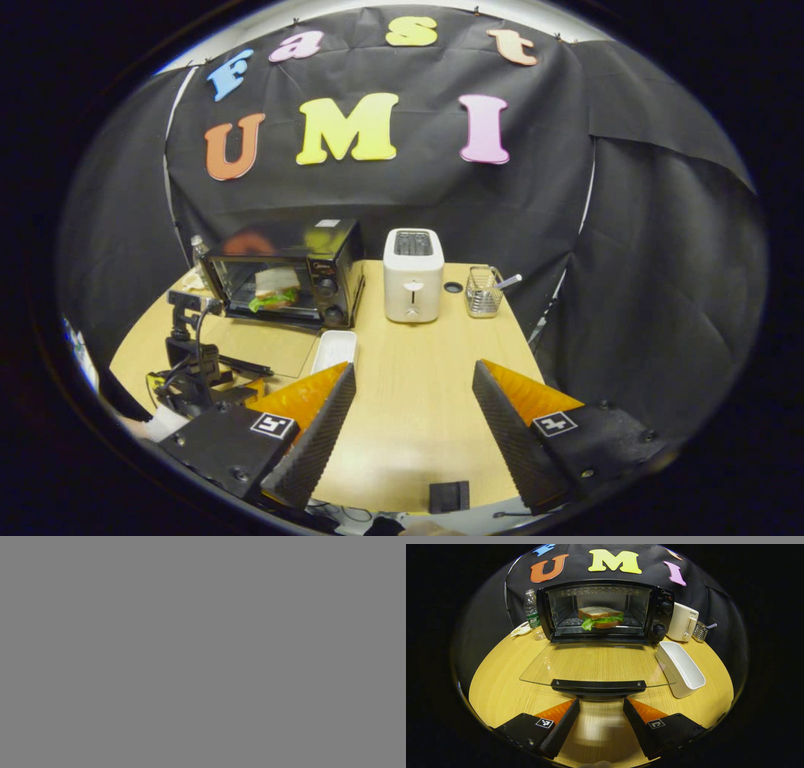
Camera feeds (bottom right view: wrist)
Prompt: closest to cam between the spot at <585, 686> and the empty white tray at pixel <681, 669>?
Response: The spot at <585, 686>.

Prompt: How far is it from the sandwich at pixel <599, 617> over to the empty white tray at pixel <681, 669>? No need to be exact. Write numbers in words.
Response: Two hundred forty millimetres.

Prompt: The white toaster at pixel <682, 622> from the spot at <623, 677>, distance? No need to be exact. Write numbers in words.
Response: Two hundred eighty-three millimetres.

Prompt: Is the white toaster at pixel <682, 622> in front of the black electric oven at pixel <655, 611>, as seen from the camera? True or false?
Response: False.

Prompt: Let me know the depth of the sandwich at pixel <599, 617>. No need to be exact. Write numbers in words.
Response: Two hundred fifteen millimetres.

